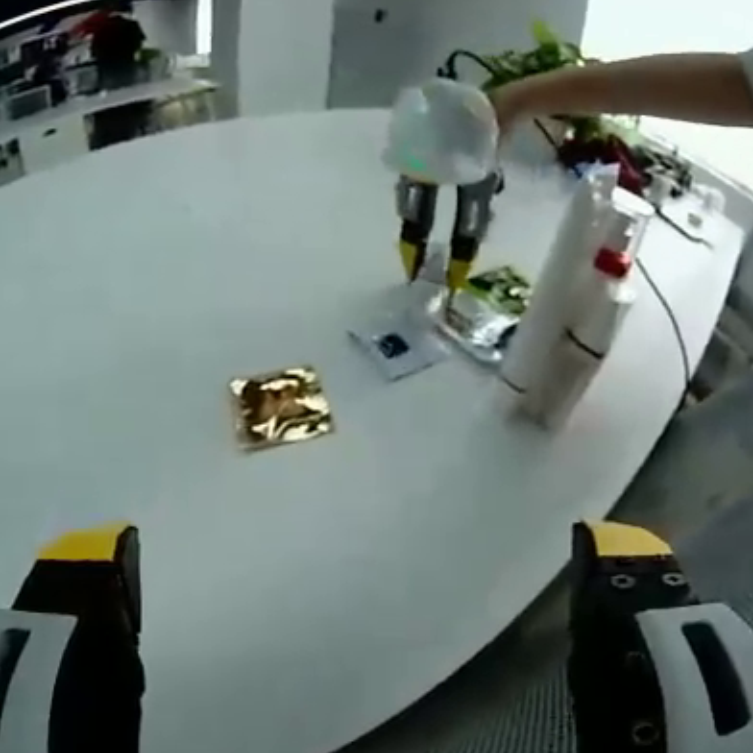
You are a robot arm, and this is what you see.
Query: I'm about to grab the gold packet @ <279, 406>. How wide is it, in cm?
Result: I'd say 6.3 cm.
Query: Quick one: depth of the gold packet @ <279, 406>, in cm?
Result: Looks like 27.7 cm.
